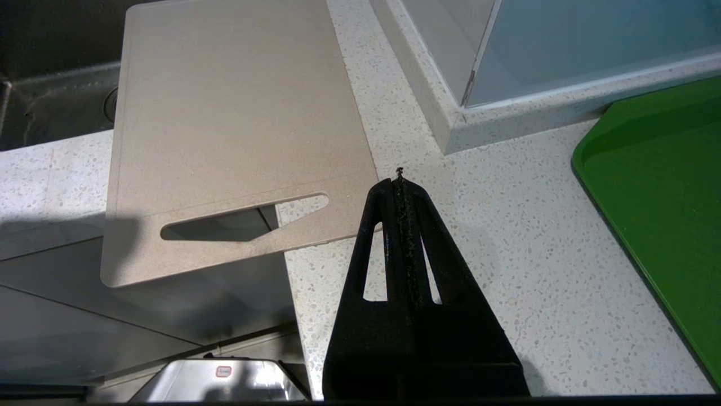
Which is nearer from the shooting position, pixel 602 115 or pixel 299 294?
pixel 299 294

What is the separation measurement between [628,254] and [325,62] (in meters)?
0.343

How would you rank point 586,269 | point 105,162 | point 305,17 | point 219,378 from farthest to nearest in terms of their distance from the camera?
point 219,378, point 305,17, point 105,162, point 586,269

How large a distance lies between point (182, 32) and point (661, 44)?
490 millimetres

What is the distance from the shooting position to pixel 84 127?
645 mm

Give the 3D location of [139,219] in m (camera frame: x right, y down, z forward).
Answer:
(-0.194, 0.013, 0.314)

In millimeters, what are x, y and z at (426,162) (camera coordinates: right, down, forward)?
(60, -40, 344)

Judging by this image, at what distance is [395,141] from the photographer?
357 mm

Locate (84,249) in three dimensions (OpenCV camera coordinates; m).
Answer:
(-0.280, 0.045, 0.363)

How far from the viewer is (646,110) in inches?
13.57

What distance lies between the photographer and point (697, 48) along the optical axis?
338 mm

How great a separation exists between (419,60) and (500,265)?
0.683 feet

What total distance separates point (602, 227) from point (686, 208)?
79mm

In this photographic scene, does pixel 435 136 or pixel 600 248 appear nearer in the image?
pixel 600 248

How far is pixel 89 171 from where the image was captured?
341 millimetres

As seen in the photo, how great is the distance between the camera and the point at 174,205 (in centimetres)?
32.0

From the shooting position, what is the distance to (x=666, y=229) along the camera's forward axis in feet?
0.984

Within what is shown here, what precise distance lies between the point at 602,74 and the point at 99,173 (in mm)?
480

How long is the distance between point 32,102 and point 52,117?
62 mm

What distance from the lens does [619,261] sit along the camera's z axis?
0.948ft

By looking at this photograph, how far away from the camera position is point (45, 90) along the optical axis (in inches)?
26.99

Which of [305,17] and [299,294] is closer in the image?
[299,294]

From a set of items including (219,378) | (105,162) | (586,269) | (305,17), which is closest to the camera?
(586,269)
